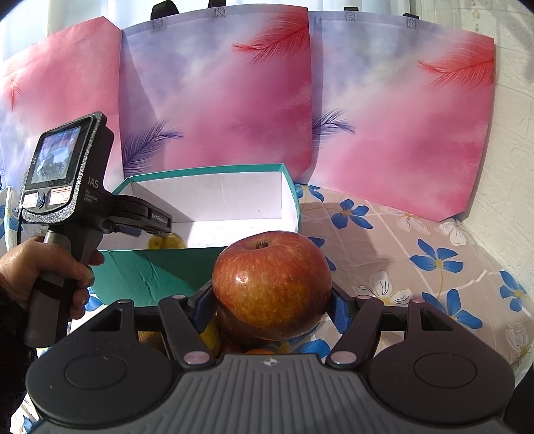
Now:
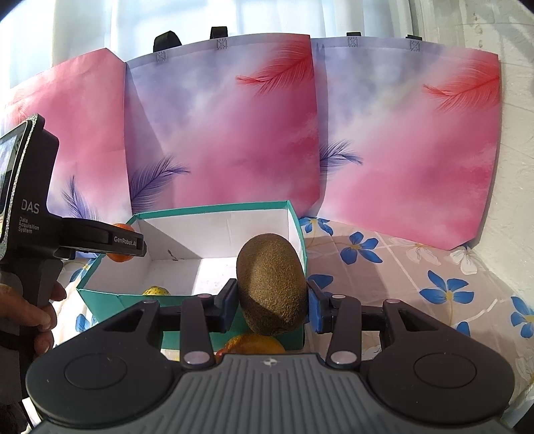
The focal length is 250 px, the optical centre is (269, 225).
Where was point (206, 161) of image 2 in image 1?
[199, 126]
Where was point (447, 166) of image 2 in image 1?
[439, 139]
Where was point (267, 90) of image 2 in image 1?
[263, 57]
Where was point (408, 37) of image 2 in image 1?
[405, 15]
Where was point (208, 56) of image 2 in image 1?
[205, 24]
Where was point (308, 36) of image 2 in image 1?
[305, 8]
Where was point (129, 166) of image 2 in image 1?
[122, 131]
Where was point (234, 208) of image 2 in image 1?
[228, 170]
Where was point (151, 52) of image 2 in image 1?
[148, 19]
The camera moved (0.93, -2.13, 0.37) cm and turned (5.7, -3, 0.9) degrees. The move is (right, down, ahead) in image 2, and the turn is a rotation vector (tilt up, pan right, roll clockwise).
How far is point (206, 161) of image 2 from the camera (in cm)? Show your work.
Same point in image 1: (199, 126)
Lens distortion: too large to triangulate
Estimated depth ≈ 47.9 cm
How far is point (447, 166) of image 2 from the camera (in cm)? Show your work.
Same point in image 1: (439, 139)
Lens distortion: too large to triangulate
Estimated depth ≈ 36.4 cm
